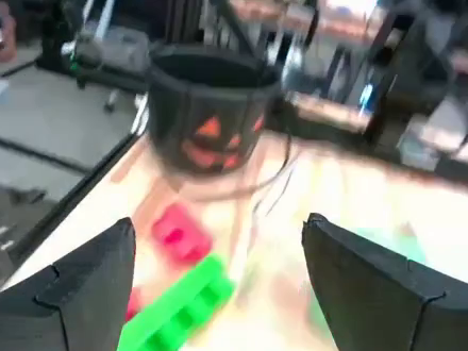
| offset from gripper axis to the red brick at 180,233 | 2 cm left and 12 cm down |
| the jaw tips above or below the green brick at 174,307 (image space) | Above |
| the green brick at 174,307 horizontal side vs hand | Left |
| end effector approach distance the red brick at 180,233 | 21 cm |
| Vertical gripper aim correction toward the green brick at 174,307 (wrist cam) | Down |
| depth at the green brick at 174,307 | 28 cm |
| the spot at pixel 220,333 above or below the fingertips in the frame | Below |
